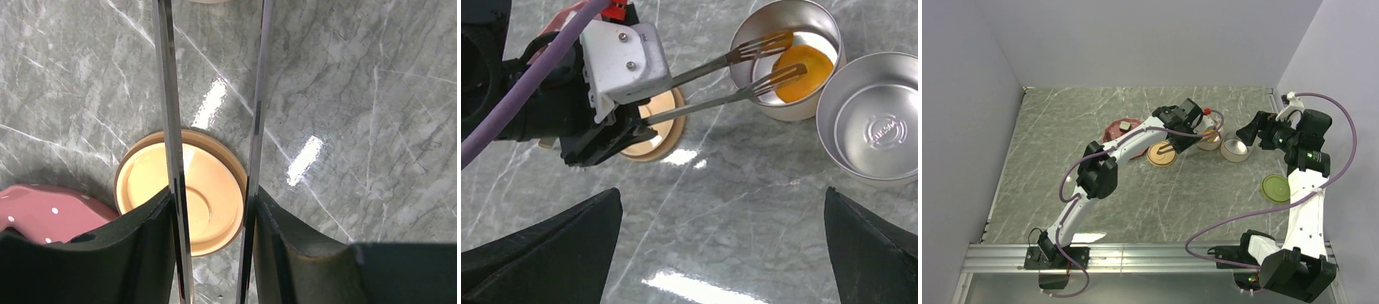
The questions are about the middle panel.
Tell me the gap between the fingertips and the round steel lunch box tin at (x=750, y=26).
[A] 0.446 metres
[B] 0.677 metres
[C] 0.294 metres
[D] 0.194 metres
Answer: [C]
